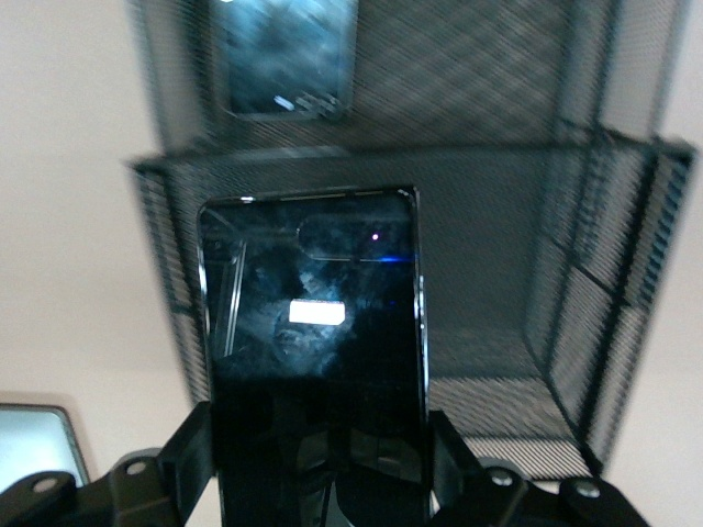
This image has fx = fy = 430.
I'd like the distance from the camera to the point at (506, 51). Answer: Roughly 30.0 cm from the viewpoint.
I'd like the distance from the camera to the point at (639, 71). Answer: Roughly 21.0 cm from the viewpoint.
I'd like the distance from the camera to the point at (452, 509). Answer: Roughly 8.9 cm from the viewpoint.
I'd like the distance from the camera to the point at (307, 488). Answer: Roughly 13.6 cm from the viewpoint.
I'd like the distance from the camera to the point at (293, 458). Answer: Roughly 13.6 cm from the viewpoint.
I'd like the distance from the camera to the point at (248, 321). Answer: Roughly 13.7 cm from the viewpoint.
